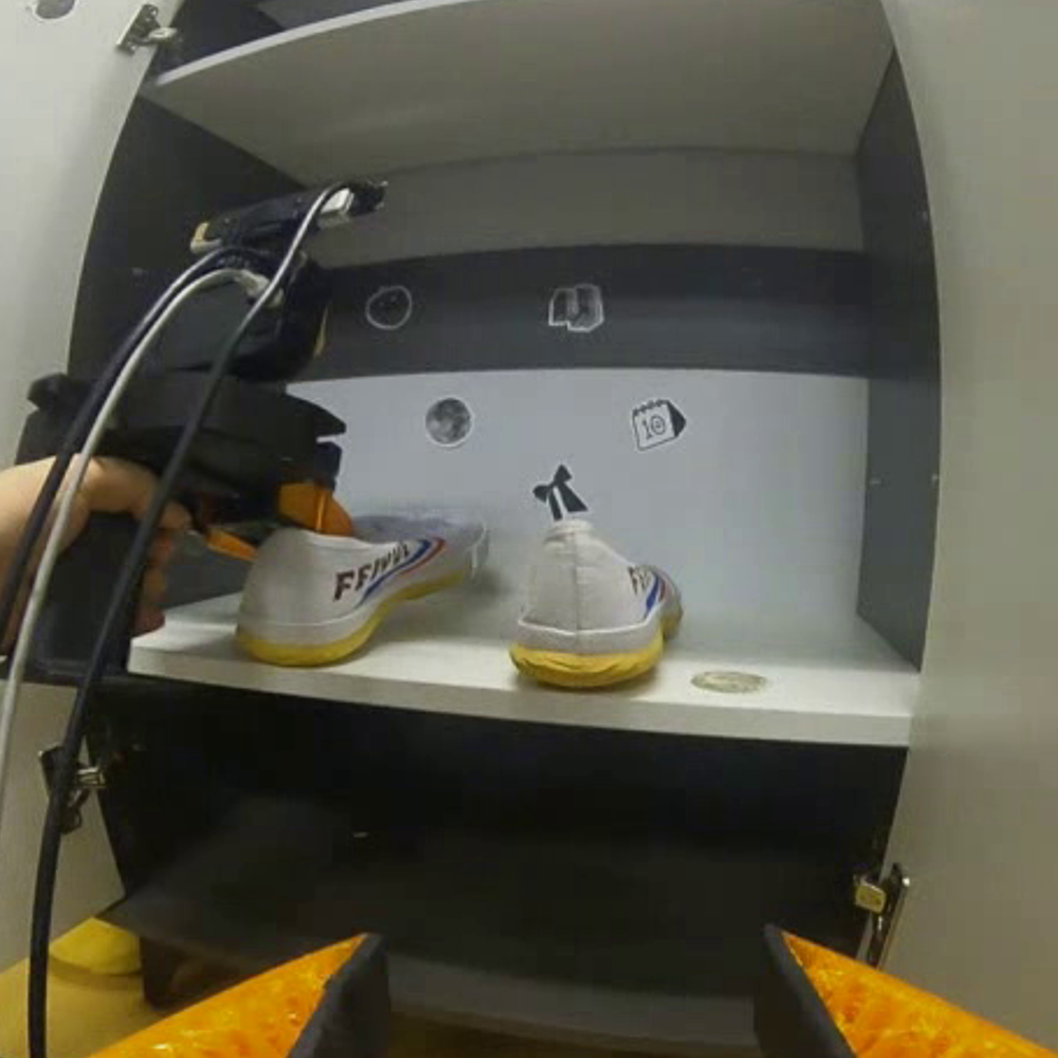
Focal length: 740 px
Can you estimate how wide the shoe @ (589, 635) actually is?
(A) 152 mm
(B) 70 mm
B
How far back from the lens is the shoe @ (589, 635)?
(A) 79 mm
(B) 323 mm
(C) 160 mm
(D) 39 mm
B
